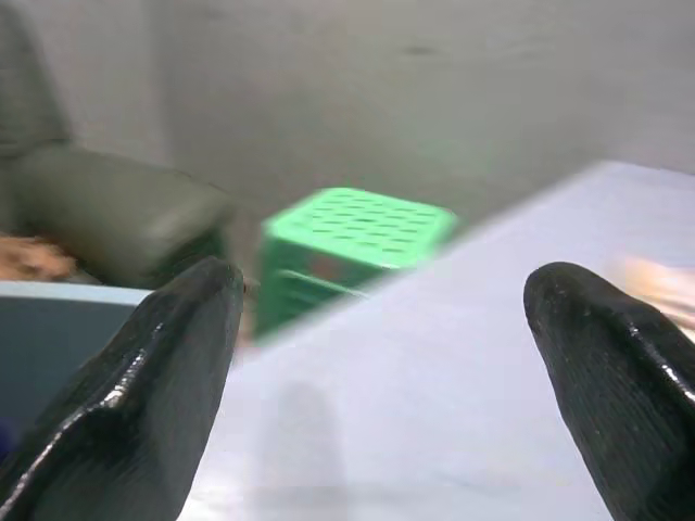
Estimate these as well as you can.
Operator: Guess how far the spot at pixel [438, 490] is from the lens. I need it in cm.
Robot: around 14.1 cm
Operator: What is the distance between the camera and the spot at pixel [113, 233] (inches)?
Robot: around 31.1 in
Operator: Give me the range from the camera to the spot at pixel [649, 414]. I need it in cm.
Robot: around 6.3 cm
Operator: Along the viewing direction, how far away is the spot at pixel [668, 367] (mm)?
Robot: around 62 mm
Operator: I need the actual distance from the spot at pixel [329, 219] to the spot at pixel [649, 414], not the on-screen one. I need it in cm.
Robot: around 68.7 cm
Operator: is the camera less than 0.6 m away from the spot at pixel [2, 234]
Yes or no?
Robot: no
